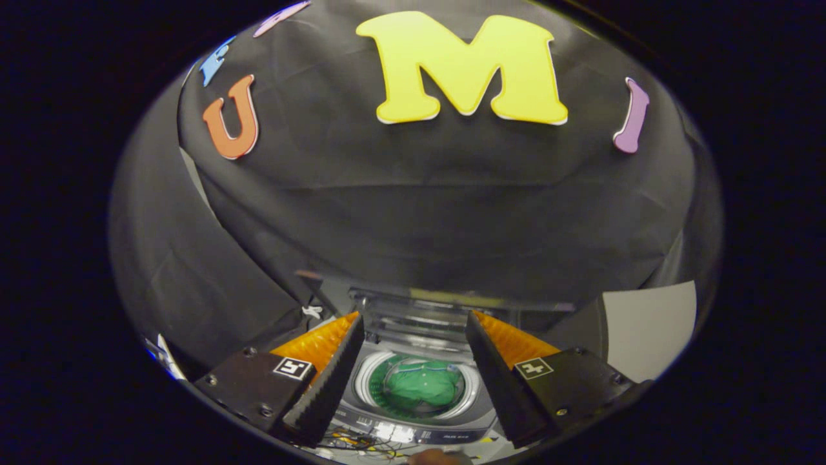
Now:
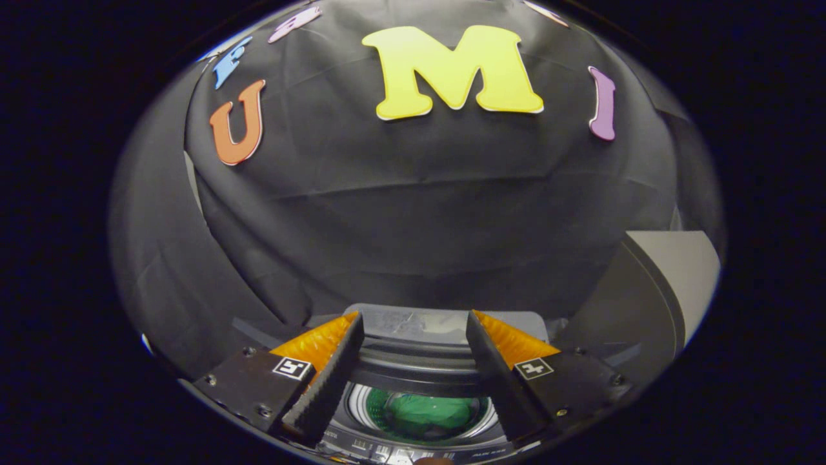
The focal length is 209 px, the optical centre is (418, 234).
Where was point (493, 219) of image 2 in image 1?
[496, 220]
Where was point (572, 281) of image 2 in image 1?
[567, 277]
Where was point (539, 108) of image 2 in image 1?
[562, 120]
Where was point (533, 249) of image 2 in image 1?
[532, 248]
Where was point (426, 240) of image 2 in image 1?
[429, 234]
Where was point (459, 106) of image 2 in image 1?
[471, 111]
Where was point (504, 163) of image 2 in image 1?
[514, 169]
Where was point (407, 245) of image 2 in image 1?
[411, 237]
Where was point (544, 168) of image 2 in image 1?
[557, 177]
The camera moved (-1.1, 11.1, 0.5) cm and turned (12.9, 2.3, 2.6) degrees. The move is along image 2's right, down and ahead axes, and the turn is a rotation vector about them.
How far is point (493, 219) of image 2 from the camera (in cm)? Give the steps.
In image 1: (496, 220)
Lens distortion: small
With the camera's turn undone = (496, 220) rotated by (-12.9, -2.3, -2.6) degrees = (488, 264)
Parallax in y = 264 - 219 = 45 px
Pixels from centre = 264 - 234 = 30 px
Depth = (focal length · move down - pixels from centre · move ahead) / parallax = (209 · 11.1 - 30 · 0.5) / 45 = (2319.9 - 15) / 45 = 2304.9 / 45 = 51.2 cm
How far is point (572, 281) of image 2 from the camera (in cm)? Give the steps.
In image 1: (567, 277)
Lens distortion: too large to triangulate
Estimated depth ≈ 63.4 cm
